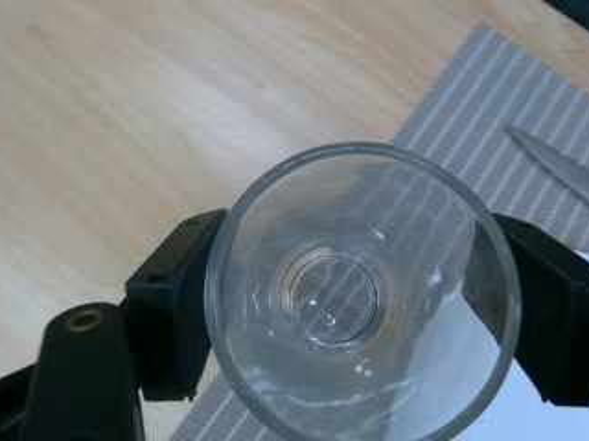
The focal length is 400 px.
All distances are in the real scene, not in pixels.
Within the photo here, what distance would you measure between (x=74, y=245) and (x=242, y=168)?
105 millimetres

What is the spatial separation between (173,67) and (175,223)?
10.4cm

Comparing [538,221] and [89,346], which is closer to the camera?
[89,346]

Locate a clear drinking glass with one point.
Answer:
(363, 293)

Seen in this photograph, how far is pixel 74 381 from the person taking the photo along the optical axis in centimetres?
5.6

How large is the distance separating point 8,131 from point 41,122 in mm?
19

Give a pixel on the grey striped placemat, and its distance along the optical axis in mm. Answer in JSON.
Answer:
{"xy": [492, 111], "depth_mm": 267}

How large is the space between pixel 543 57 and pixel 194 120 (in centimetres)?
25.1

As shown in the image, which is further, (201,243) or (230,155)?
(230,155)

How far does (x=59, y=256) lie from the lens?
231 millimetres

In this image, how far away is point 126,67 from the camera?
0.260m

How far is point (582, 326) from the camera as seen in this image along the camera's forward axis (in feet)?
0.222

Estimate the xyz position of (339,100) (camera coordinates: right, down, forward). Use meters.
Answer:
(0.030, -0.080, 0.263)

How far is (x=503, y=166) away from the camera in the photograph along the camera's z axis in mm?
258

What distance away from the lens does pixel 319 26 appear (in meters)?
0.275

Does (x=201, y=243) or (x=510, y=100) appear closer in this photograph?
(x=201, y=243)

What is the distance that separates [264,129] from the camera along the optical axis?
0.255 m

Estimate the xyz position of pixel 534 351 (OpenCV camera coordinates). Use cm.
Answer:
(4.8, 2.6, 7.8)

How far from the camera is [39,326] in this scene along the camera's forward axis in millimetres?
222
